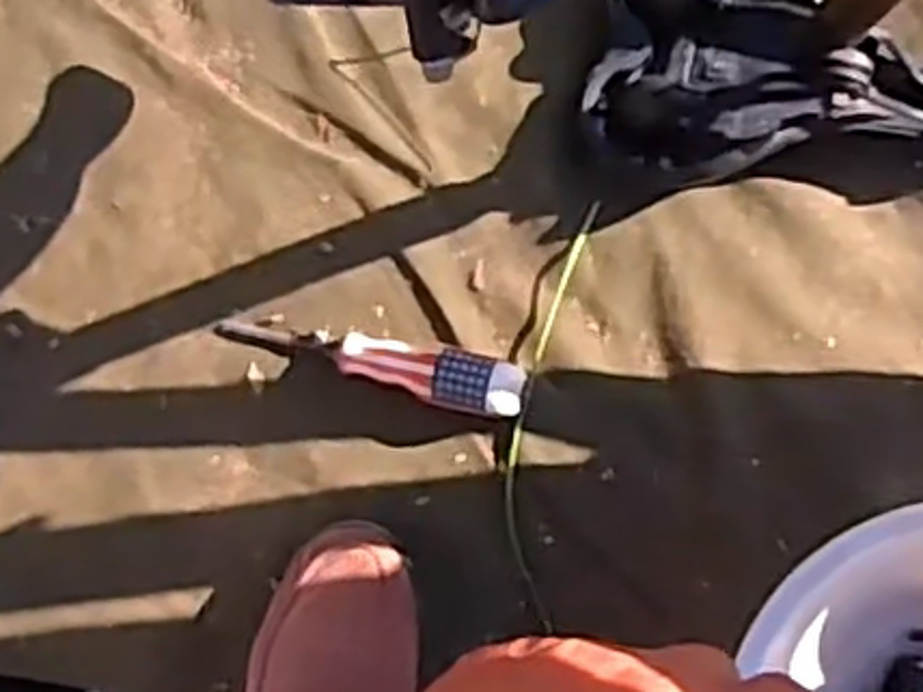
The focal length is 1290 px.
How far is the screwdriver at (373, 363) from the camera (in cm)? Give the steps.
Edges: (217, 323), (525, 397)
Physical size parallel to the image plane ≈ 18.6 cm
Apparent size = √((525 - 217)² + (397 - 323)²) = 317 px
Distance = focal length · physical size / apparent size = 1290 · 18.6 / 317 = 75.7 cm
